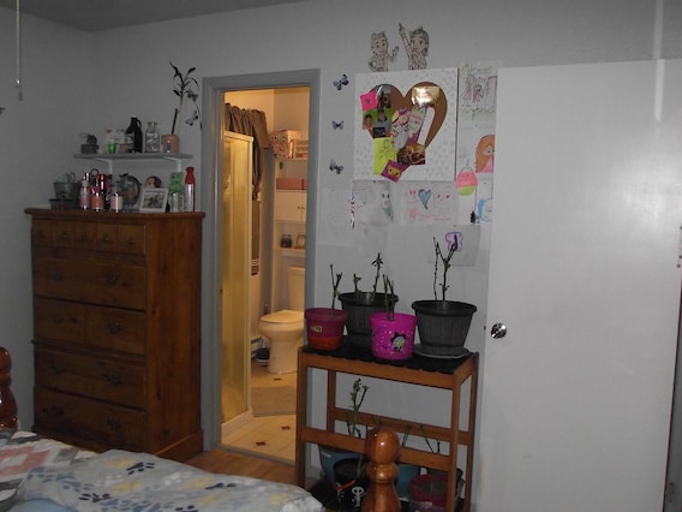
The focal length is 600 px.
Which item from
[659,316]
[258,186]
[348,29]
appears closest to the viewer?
[659,316]

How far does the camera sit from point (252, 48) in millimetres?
3280

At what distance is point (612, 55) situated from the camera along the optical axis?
2546mm

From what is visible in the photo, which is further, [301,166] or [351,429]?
[301,166]

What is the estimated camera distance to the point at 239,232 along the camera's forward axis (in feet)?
12.8

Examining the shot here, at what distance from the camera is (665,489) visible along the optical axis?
2472 mm

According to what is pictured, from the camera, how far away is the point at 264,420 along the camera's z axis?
4086mm

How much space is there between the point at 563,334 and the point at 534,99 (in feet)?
3.27

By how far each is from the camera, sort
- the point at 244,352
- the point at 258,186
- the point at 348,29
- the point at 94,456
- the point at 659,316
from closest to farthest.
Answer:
the point at 94,456 → the point at 659,316 → the point at 348,29 → the point at 244,352 → the point at 258,186

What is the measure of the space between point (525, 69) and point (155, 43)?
2.19 metres

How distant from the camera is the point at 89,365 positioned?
3.28m

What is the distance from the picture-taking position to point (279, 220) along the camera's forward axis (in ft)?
18.0

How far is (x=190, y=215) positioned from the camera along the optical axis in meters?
3.34

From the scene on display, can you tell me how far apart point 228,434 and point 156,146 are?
6.08 feet

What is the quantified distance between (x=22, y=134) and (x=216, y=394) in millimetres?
1922

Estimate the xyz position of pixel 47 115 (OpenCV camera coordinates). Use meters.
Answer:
(-1.79, -0.85, 3.61)

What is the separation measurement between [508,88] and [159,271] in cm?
194

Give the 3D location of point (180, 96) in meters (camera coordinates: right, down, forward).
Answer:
(-0.94, -0.93, 3.50)

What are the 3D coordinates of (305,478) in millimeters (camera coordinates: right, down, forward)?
(-185, 1157, 3106)

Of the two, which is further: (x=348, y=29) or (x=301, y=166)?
(x=301, y=166)

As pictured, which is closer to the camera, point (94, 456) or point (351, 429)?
point (94, 456)

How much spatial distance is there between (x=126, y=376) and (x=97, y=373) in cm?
20

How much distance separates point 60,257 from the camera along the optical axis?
335cm
